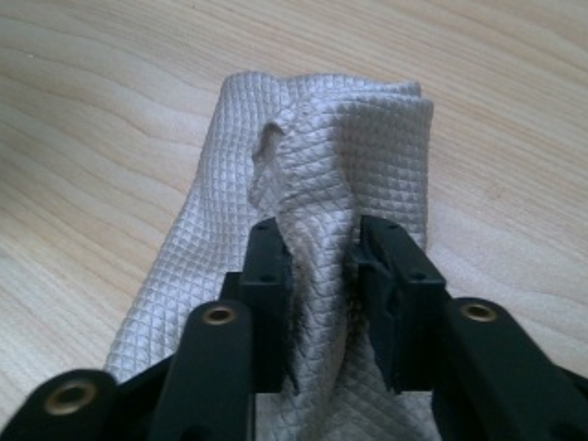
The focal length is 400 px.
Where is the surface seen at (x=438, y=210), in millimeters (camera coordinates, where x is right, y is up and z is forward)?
(47, 3, 132)

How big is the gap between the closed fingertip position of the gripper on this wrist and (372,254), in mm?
27

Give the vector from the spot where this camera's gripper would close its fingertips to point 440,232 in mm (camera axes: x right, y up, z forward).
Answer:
(39, 3, 16)

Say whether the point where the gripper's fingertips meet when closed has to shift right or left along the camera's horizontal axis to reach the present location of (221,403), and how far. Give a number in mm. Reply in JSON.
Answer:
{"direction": "left", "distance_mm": 16}

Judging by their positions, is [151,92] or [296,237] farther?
[151,92]

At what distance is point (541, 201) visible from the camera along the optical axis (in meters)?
0.13

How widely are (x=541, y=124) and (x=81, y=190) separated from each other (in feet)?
0.54

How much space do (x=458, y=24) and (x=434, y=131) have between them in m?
0.06

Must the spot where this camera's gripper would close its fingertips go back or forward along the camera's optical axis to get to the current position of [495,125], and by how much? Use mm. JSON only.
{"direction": "forward", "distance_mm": 33}

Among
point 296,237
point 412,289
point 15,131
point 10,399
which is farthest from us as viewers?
point 15,131

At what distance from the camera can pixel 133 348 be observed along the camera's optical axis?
0.290 ft

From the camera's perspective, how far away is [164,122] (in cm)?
15.0

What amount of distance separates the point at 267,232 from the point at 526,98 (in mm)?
121

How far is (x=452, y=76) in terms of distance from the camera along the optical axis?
0.15 meters

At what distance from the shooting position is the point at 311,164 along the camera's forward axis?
8.6cm

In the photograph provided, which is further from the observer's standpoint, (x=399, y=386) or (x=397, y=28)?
(x=397, y=28)

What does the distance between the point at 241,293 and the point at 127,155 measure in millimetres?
97

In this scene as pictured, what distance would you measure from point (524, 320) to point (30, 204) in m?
0.16

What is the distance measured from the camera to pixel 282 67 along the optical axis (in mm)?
160

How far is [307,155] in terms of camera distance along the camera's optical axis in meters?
0.09

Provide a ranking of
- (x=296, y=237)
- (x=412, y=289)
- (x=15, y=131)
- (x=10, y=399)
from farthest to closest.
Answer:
1. (x=15, y=131)
2. (x=10, y=399)
3. (x=296, y=237)
4. (x=412, y=289)

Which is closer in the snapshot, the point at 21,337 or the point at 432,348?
the point at 432,348

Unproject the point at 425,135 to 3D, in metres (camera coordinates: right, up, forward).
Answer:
(0.033, 0.022, 0.102)

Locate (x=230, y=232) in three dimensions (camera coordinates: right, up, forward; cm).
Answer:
(-1.6, -0.3, 10.2)

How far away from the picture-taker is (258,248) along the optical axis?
0.08 m

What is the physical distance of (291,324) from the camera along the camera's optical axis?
8.3 centimetres
